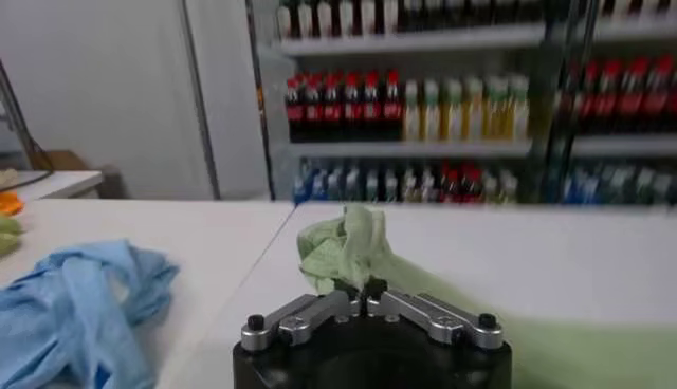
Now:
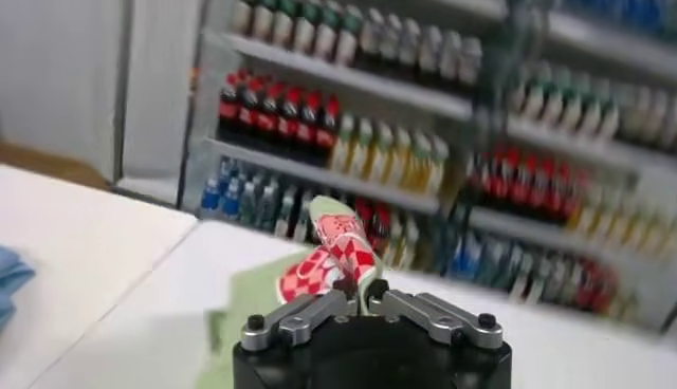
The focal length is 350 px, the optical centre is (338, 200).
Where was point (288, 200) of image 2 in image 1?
[371, 183]
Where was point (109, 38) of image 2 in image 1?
[184, 86]
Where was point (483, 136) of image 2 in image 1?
[566, 55]
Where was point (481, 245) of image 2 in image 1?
[596, 177]
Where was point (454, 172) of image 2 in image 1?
[542, 105]
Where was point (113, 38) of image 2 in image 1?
[187, 85]
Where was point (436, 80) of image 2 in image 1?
[495, 13]
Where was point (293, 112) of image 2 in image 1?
[354, 96]
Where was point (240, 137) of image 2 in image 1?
[313, 135]
